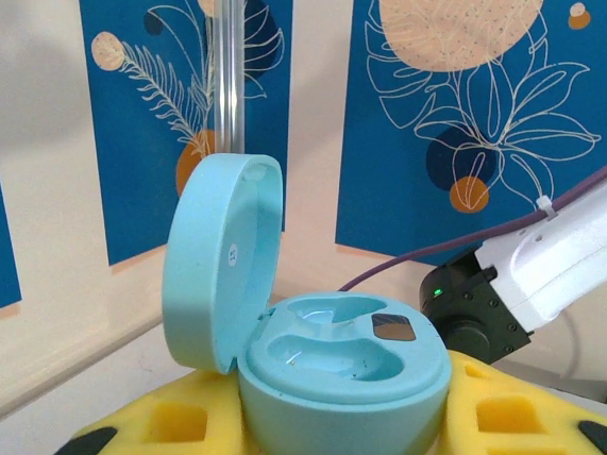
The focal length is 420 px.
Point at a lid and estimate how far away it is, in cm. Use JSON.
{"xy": [209, 272], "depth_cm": 6.2}
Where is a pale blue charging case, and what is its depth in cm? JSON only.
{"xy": [340, 427], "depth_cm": 6.2}
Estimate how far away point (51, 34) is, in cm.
50.1
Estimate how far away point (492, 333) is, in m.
0.283
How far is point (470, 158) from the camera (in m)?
0.662
